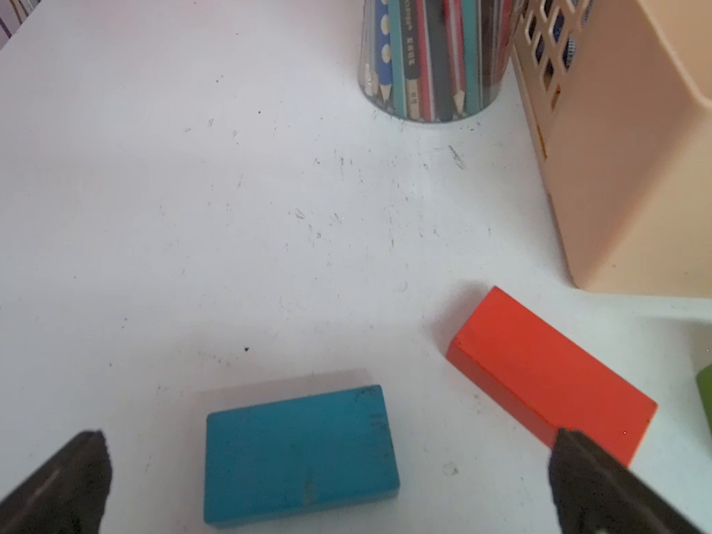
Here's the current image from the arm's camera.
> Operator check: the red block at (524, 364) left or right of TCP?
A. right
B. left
A
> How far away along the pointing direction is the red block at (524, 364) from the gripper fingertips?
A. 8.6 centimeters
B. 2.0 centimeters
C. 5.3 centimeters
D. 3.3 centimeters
C
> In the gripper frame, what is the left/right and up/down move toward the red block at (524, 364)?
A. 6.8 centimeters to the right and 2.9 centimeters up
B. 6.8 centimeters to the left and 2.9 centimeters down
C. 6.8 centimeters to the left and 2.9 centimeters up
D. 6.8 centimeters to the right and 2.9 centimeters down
D
